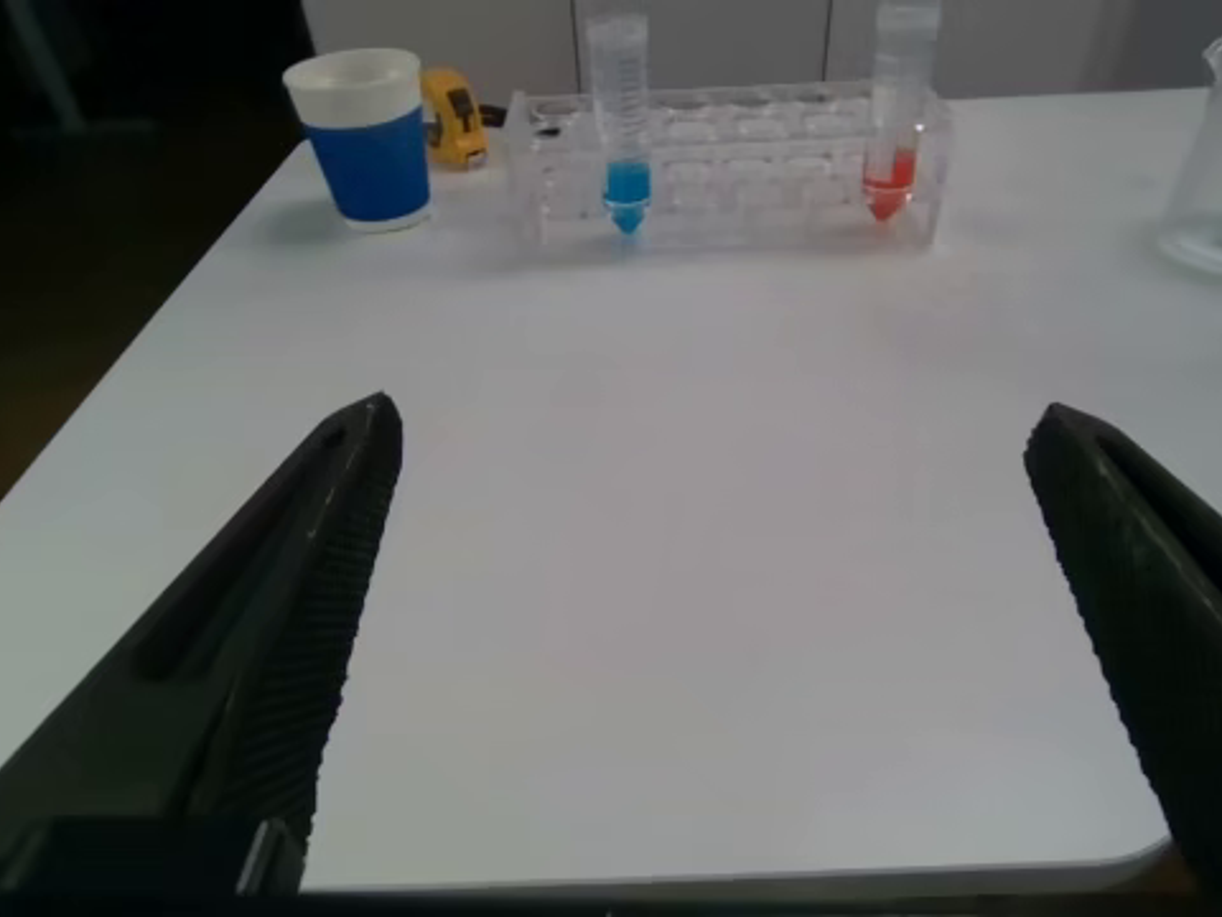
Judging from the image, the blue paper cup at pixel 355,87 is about 106 millimetres long.
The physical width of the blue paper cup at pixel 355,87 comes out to 64 millimetres.
